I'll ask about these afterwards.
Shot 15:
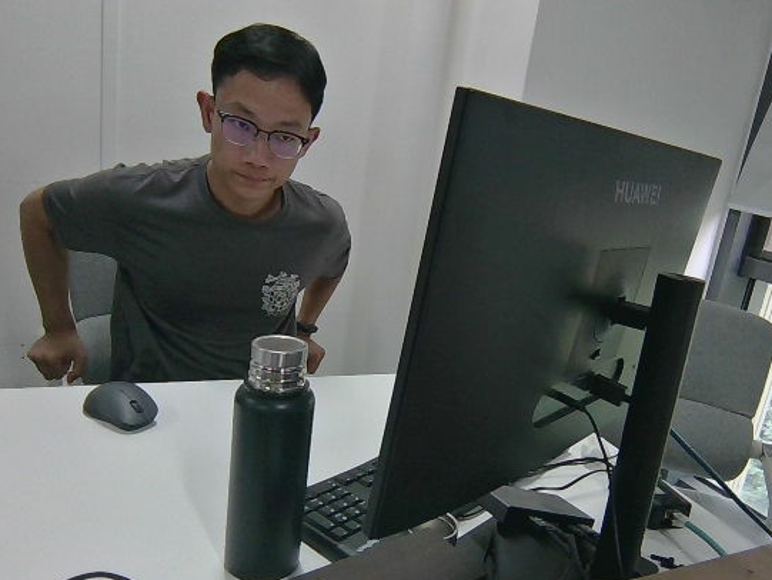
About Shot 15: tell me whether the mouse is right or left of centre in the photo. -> Left.
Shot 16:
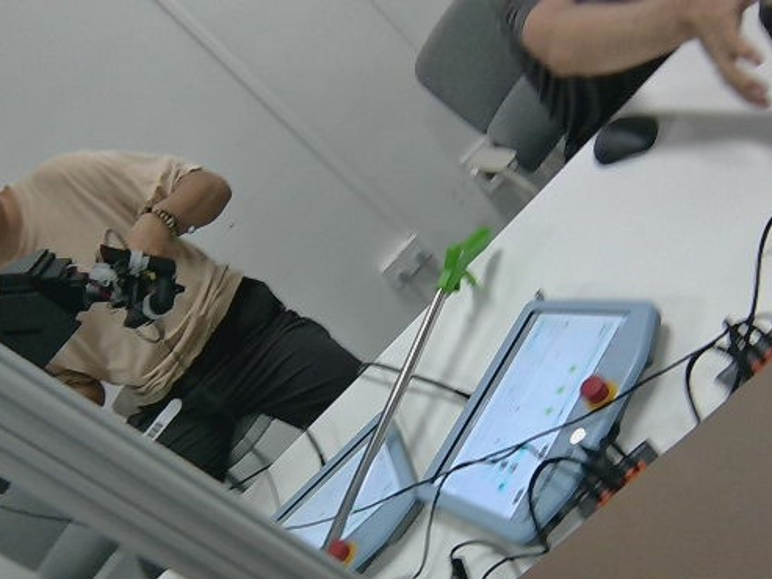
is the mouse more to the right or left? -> Right.
